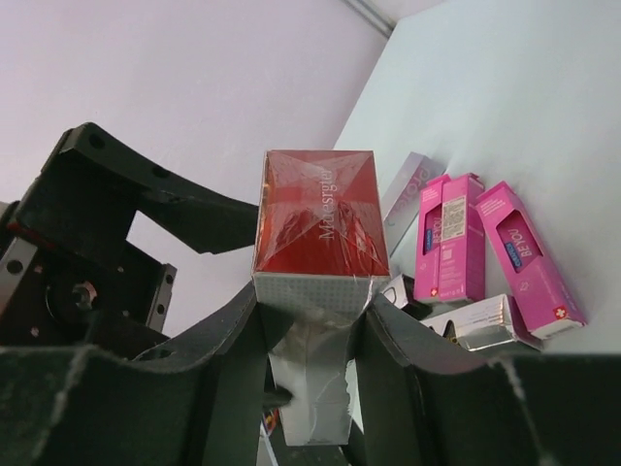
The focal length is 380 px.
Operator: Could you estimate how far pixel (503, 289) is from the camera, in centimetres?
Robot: 39.7
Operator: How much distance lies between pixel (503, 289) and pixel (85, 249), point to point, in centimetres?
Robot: 38.1
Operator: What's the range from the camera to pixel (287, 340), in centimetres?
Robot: 12.3
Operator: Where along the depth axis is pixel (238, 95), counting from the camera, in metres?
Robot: 0.819
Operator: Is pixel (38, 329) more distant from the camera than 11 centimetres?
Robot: Yes.
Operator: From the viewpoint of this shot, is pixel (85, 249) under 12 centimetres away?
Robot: No.
